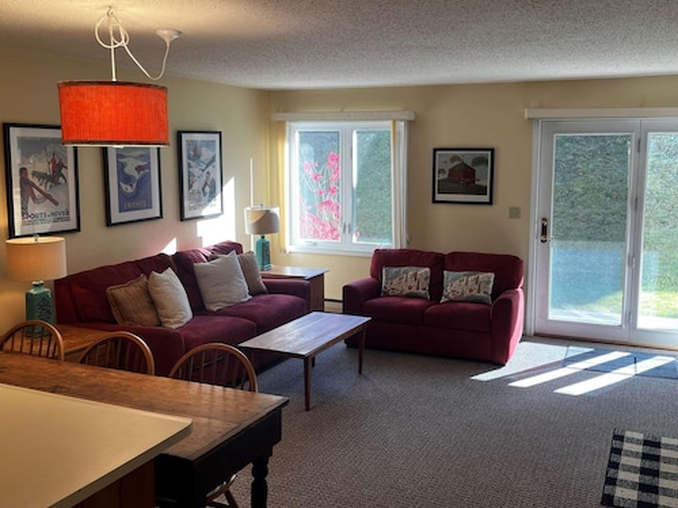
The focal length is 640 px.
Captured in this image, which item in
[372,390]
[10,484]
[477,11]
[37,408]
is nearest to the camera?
[10,484]

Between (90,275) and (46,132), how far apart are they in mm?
1014

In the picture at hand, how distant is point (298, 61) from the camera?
15.1 ft

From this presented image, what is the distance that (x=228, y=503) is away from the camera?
2.92 m

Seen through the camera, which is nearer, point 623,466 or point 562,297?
point 623,466

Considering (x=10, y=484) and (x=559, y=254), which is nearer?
(x=10, y=484)

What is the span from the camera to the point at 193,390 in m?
2.51

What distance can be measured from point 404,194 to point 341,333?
2.15 metres

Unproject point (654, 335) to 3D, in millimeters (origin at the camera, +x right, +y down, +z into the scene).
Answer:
(2788, 720, 5548)

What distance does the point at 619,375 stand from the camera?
191 inches

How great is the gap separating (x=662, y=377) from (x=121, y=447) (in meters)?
4.38

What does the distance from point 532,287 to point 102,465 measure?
499 cm

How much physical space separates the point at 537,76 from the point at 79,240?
12.7ft

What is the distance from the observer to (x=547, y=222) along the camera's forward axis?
5829 mm

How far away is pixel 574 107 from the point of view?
551 centimetres

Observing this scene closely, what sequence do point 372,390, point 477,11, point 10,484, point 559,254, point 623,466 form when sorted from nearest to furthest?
1. point 10,484
2. point 477,11
3. point 623,466
4. point 372,390
5. point 559,254

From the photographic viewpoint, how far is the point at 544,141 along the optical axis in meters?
5.74

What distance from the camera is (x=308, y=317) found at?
5.08m

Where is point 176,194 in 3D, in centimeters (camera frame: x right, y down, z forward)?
(-142, -53, 568)

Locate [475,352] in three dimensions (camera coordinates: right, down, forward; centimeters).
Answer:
(112, 81, 524)

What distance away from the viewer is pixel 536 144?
573cm

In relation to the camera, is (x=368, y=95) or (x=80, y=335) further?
(x=368, y=95)

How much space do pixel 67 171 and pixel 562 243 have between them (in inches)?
165
